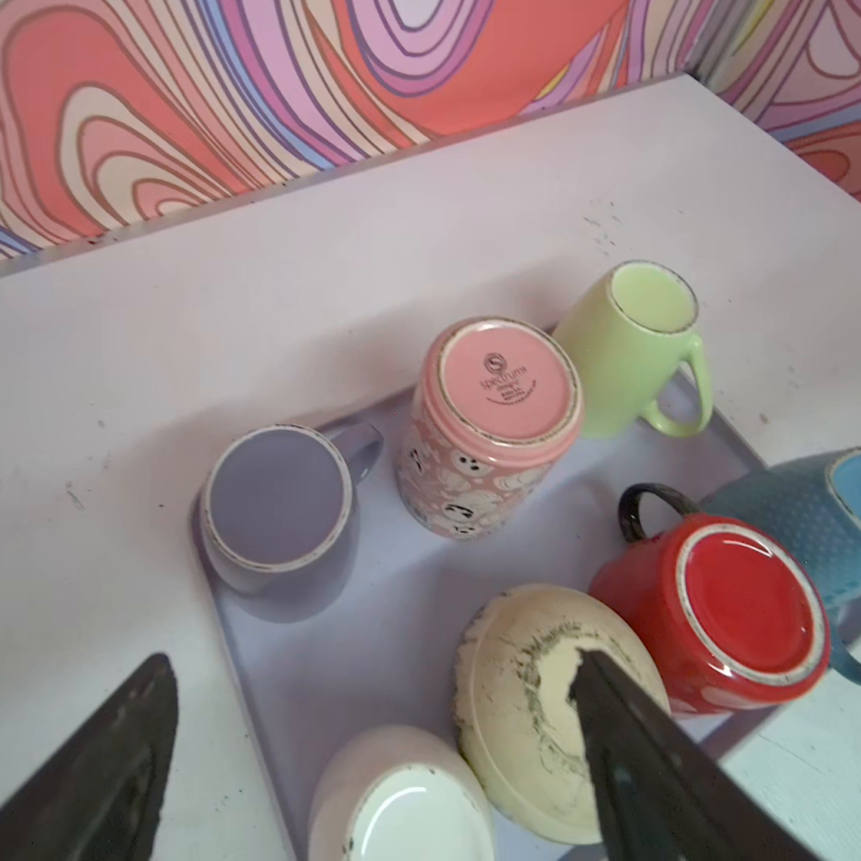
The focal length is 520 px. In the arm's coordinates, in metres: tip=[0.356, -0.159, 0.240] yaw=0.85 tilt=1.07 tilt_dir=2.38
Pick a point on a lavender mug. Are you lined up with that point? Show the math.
Lavender mug: pixel (276, 510)
Spot straight below the gripper: (341, 746)
Error right in the image ≈ -0.037 m
Error up in the image ≈ 0.089 m
Image right, in the arm's axes = (cos(yaw), sin(yaw)) = (cos(0.85), sin(0.85)) = (0.660, 0.751)
Image up, in the arm's axes = (-sin(yaw), cos(yaw)) = (-0.751, 0.660)
Move = error right · image right + error up · image up = -0.037 · (0.660, 0.751) + 0.089 · (-0.751, 0.660) = (-0.091, 0.031) m
Goal = tip + move = (0.356, -0.159) + (-0.091, 0.031) = (0.265, -0.128) m
Distance to move = √((-0.091)² + 0.031²) = 0.096 m
Lined up (within 0.02 m)? 0.096 ≥ 0.02, so no
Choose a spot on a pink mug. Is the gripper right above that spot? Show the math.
Pink mug: pixel (489, 426)
Spot straight below the gripper: (341, 746)
Error right in the image ≈ 0.065 m
Error up in the image ≈ 0.118 m
Image right, in the arm's axes = (cos(yaw), sin(yaw)) = (cos(0.85), sin(0.85)) = (0.660, 0.751)
Image up, in the arm's axes = (-sin(yaw), cos(yaw)) = (-0.751, 0.660)
Move = error right · image right + error up · image up = 0.065 · (0.660, 0.751) + 0.118 · (-0.751, 0.660) = (-0.046, 0.127) m
Goal = tip + move = (0.356, -0.159) + (-0.046, 0.127) = (0.310, -0.032) m
Distance to move = √((-0.046)² + 0.127²) = 0.135 m
Lined up (within 0.02 m)? 0.135 ≥ 0.02, so no
